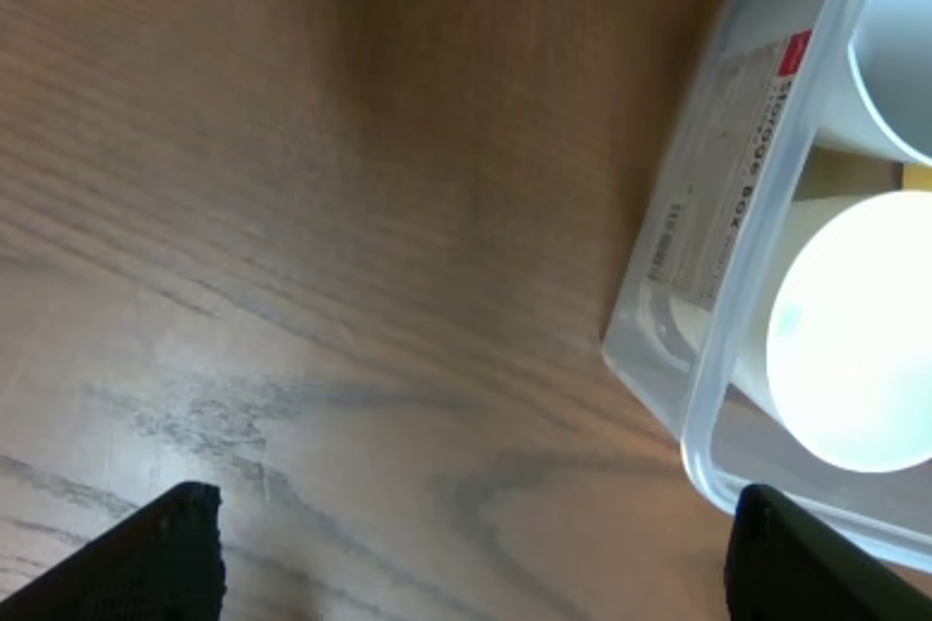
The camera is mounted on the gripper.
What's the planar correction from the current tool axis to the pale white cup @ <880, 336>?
It's 11.5 cm right and 4.2 cm down in the gripper's frame.
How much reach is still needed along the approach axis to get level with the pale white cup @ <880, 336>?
Estimated 11.1 cm.
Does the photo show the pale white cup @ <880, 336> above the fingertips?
Yes.
